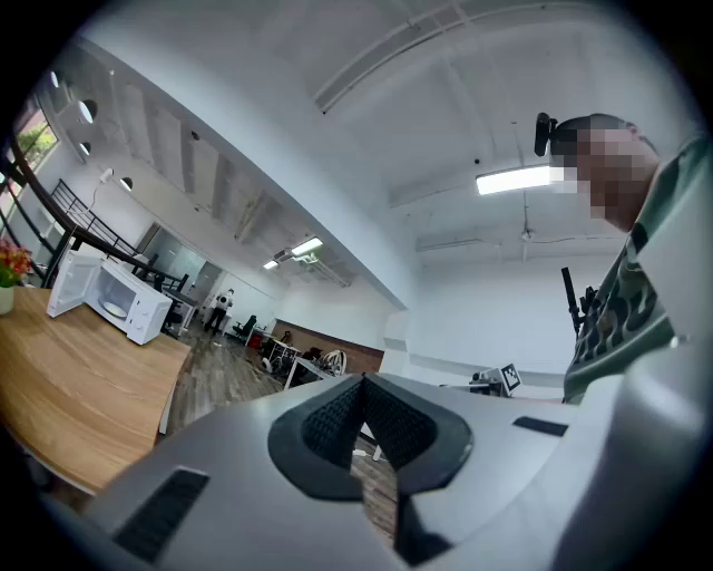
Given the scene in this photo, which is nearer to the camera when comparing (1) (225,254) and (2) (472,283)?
(2) (472,283)

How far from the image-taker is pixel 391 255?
2.340 m

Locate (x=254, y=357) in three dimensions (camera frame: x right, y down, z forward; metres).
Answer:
(-3.051, 1.941, 4.284)

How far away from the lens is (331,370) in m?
2.757

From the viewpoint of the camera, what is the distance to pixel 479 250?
7.573 ft

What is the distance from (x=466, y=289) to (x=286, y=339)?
5.129 meters

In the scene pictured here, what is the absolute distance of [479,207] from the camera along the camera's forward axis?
1.883 meters

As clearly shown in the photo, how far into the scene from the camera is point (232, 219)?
465.4 cm

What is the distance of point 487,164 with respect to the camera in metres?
1.414

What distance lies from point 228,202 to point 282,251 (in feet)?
7.974

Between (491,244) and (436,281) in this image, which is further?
(436,281)

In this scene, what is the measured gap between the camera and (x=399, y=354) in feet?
8.382

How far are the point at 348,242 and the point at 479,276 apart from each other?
210.5 cm

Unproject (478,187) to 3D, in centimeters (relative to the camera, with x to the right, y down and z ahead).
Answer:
(114.8, -99.4, 127.6)

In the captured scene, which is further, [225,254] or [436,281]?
[225,254]

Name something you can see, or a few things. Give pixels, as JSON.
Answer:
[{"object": "microwave", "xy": [114, 296]}]

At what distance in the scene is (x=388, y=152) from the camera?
1792 mm

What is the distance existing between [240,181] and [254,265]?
12.013 feet
